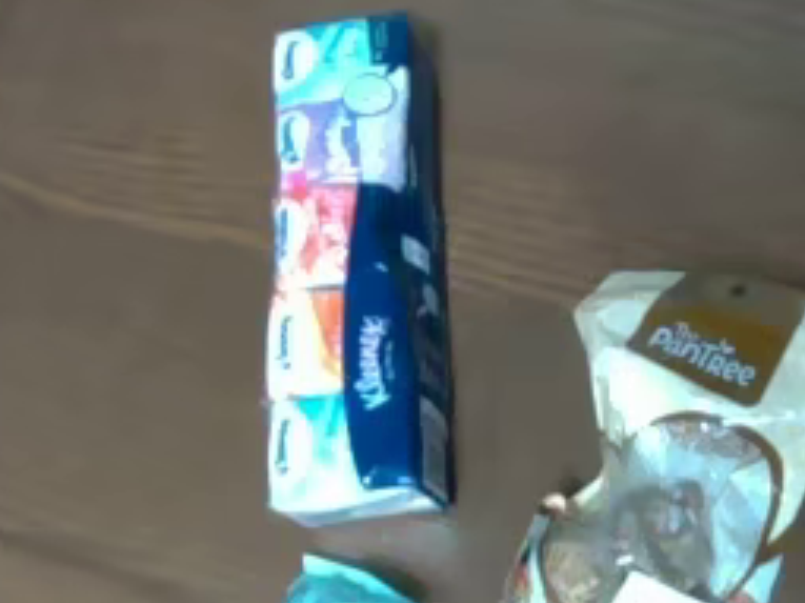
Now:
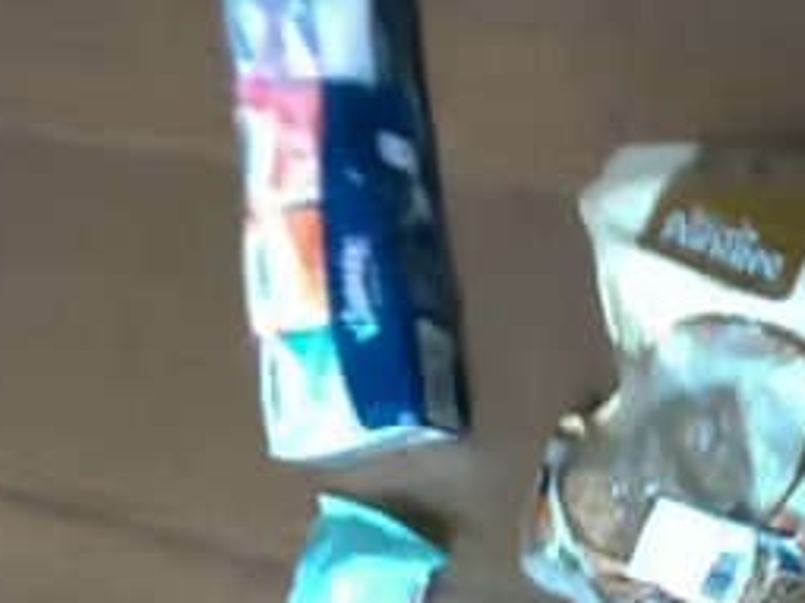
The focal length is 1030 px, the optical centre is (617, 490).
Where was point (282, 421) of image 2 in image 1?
[286, 476]
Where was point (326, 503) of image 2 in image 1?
[309, 562]
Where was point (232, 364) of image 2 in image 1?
[231, 425]
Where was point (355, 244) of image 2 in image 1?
[374, 324]
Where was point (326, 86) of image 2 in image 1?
[362, 190]
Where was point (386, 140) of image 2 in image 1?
[408, 242]
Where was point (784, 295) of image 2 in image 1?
[753, 402]
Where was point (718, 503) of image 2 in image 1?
[683, 581]
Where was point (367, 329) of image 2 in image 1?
[378, 399]
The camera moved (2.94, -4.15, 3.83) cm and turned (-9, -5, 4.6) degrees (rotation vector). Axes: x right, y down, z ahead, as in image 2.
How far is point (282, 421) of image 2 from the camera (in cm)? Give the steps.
In image 1: (286, 476)
Lens distortion: small
With the camera's turn undone = (286, 476) rotated by (9, 5, -4.6) degrees = (373, 338)
Shift in x = 373 - 282 = 91 px
Pixels from centre = 373 - 617 = -244 px
Depth = (focal length * move right - pixels from centre * move ahead) / shift = (1030 * 2.94 - (-244) * 3.83) / 91 = (3028.2 - (-934.52)) / 91 = 3962.72 / 91 = 43.5 cm
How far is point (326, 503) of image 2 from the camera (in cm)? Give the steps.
In image 1: (309, 562)
Lens distortion: small
With the camera's turn undone = (309, 562) rotated by (9, 5, -4.6) degrees = (405, 421)
Shift in y = 421 - 503 = -82 px
Pixels from centre = 421 - 490 = -69 px
Depth = (focal length * move down - pixels from centre * move ahead) / shift = (1030 * (-4.15) - (-69) * 3.83) / (-82) = (-4274.5 - (-264.27)) / (-82) = -4010.23 / (-82) = 48.9 cm
